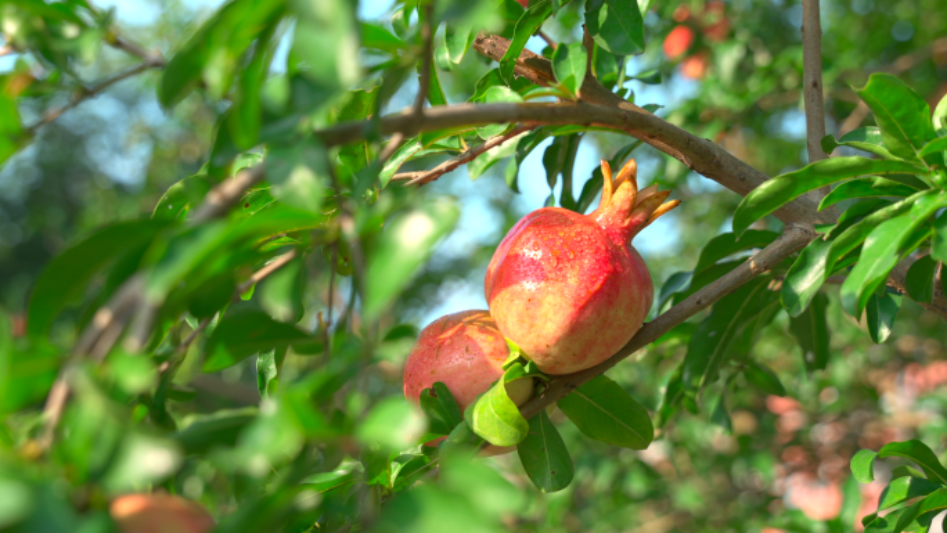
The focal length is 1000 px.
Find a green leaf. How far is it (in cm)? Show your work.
Position in the image: (809, 183)
Edge pixels: (734, 213), (921, 168)
Apparent size = √((921 − 734)² + (213 − 168)²) = 192 px
Physical size ≈ 7.8 cm
Distance from the camera = focal length × physical size ÷ apparent size = 1000 × 7.8 ÷ 192 = 40.6 cm
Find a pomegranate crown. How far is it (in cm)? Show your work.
Position in the image: (629, 202)
Edge pixels: (602, 194), (666, 212)
Apparent size = √((666 − 602)² + (212 − 194)²) = 66 px
Physical size ≈ 3.1 cm
Distance from the camera = focal length × physical size ÷ apparent size = 1000 × 3.1 ÷ 66 = 47.0 cm
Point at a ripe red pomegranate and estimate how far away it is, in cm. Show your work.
Position in the image: (576, 276)
Edge pixels: (524, 350), (634, 162)
Apparent size = √((634 − 524)² + (350 − 162)²) = 218 px
Physical size ≈ 9.5 cm
Distance from the camera = focal length × physical size ÷ apparent size = 1000 × 9.5 ÷ 218 = 43.6 cm
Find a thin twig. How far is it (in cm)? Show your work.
Position in the image: (680, 314)
Edge pixels: (522, 411), (810, 229)
Apparent size = √((810 − 522)² + (411 − 229)²) = 341 px
Physical size ≈ 15.3 cm
Distance from the camera = focal length × physical size ÷ apparent size = 1000 × 15.3 ÷ 341 = 44.9 cm
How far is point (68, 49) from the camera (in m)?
0.356
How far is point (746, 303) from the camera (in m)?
0.540
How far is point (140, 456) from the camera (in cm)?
26.9
